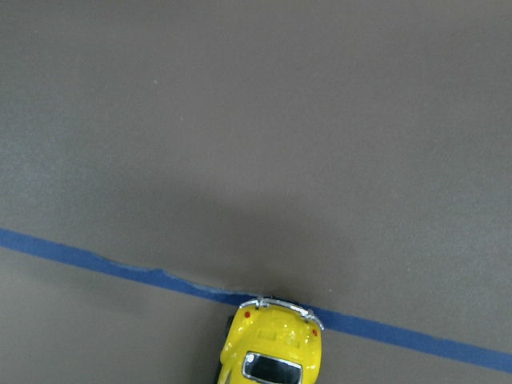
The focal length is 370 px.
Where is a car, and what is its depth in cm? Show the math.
Pixel: (273, 346)
Edge pixels: (225, 340), (321, 340)
Apparent size = 321 − 225 = 96 px
Physical size ≈ 4.5 cm
Distance = focal length × physical size / apparent size = 370 × 4.5 / 96 = 17.3 cm
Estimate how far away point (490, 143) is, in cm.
18.4
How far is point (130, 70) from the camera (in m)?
0.193
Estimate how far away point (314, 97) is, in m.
0.187
